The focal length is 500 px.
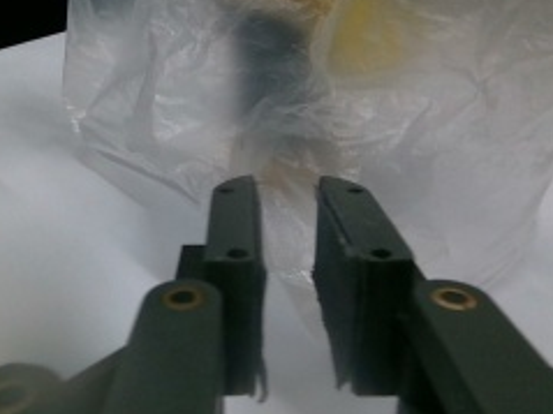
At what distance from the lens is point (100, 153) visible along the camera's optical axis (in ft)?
1.133

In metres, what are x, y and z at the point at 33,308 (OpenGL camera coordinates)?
(-0.117, -0.049, -0.237)

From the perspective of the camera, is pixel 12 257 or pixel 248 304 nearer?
pixel 248 304

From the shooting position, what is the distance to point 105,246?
0.272 metres

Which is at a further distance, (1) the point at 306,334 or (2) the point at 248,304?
(1) the point at 306,334

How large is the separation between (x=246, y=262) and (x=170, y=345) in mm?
20

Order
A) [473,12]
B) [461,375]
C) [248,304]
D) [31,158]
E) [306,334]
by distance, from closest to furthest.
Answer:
[461,375] → [248,304] → [473,12] → [306,334] → [31,158]

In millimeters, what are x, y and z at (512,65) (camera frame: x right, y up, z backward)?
(69, 42, -151)

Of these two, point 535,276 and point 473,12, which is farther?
point 535,276

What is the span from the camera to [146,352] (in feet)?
0.201

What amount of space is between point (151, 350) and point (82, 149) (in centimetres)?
32.9

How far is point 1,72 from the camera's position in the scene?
0.491 meters

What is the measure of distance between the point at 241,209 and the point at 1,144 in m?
0.347

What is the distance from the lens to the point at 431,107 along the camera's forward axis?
15.9cm

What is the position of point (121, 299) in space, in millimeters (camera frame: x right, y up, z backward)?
(-75, -45, -240)

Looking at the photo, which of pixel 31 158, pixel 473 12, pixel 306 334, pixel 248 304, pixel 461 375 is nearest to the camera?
pixel 461 375

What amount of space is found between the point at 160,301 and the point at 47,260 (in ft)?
0.728

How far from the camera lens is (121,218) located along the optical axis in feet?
0.953

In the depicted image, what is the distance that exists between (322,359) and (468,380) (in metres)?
0.161

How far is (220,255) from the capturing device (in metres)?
0.079

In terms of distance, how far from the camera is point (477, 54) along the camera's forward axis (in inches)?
5.91

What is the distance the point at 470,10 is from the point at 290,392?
0.486 ft

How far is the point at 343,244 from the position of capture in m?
0.083
